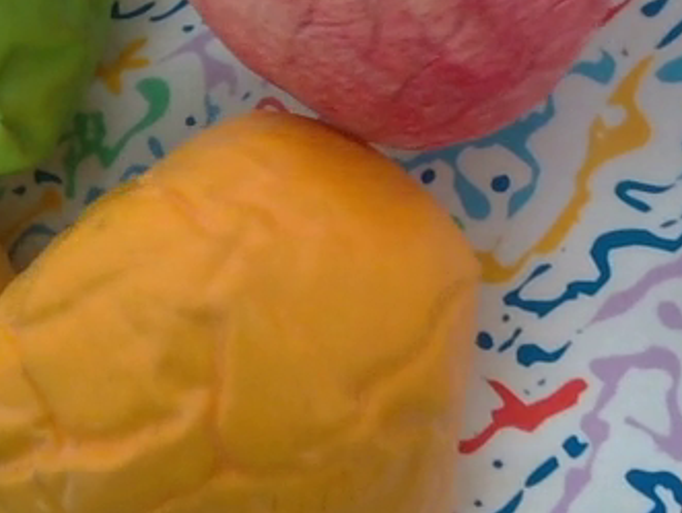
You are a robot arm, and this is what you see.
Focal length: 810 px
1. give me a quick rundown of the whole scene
Three wrinkled, rounded objects that look like fruit or fake fruit sit close together: a large yellow-orange one in front, a pinkish-red one behind it and a bright green one at the upper left. They're on a white surface covered in colorful squiggles and splatters.
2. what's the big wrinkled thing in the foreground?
A yellow-orange, fruit-like object
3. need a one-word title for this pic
Fruit
4. Work out how far point column 666, row 75 is from the camera's viewpoint.
124 millimetres
5. Depth to the yellow-orange fruit seen at column 225, row 404, please.
78 millimetres
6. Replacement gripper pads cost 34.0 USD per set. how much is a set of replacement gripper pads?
34.0 USD
